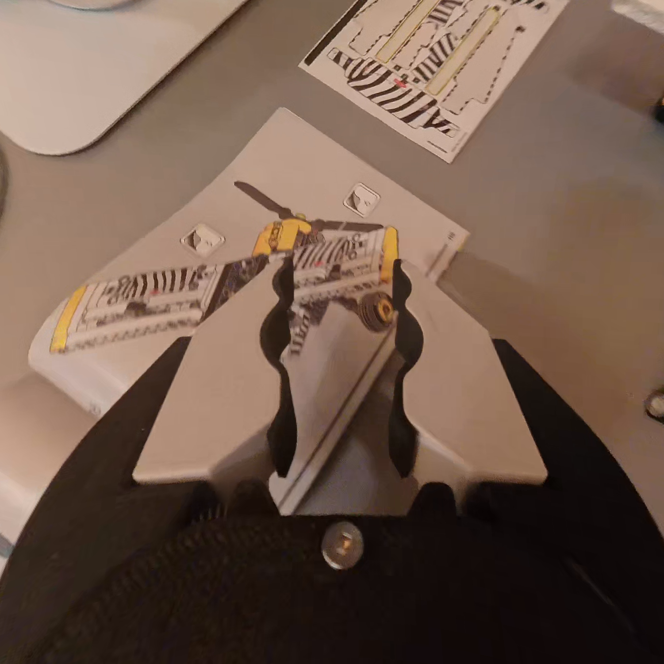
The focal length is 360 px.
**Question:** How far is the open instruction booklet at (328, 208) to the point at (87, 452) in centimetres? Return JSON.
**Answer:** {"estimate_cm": 15.1}

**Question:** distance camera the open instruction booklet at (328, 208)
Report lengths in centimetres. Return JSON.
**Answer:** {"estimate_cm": 18.5}

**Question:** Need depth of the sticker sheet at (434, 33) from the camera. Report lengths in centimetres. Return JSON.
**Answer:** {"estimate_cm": 19.8}

